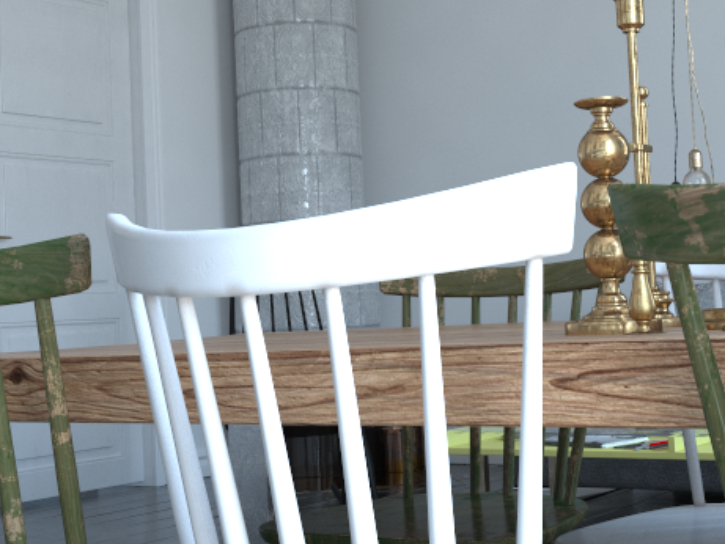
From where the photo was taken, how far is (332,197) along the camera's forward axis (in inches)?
259

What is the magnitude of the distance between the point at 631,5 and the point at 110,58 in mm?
5006

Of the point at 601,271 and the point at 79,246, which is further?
the point at 601,271

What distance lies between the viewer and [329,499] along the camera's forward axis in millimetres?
5636

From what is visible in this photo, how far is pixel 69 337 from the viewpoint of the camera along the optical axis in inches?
241

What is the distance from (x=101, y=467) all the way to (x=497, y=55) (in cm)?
263

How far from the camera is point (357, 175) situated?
264 inches

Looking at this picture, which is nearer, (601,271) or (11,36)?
(601,271)

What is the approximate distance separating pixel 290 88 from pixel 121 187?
2.99 ft

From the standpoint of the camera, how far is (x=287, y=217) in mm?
6528

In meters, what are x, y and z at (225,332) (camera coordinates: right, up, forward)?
(-0.67, -0.29, 6.84)

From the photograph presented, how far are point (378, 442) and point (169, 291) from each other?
559cm

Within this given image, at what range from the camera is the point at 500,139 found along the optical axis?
6.53 meters

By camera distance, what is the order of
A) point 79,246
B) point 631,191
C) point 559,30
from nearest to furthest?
point 631,191 < point 79,246 < point 559,30

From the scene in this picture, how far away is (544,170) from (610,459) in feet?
13.5

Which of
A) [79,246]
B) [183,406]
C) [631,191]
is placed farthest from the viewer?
[79,246]

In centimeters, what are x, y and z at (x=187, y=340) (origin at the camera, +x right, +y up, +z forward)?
(-13, -5, 106)

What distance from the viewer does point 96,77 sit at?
6.31 metres

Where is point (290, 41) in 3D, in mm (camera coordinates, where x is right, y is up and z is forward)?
(-342, 1094, 6549)

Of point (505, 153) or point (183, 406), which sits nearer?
point (183, 406)

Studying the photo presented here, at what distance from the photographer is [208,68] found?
6838 millimetres

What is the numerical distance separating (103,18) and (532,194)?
5695mm

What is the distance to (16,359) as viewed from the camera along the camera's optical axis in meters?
1.37
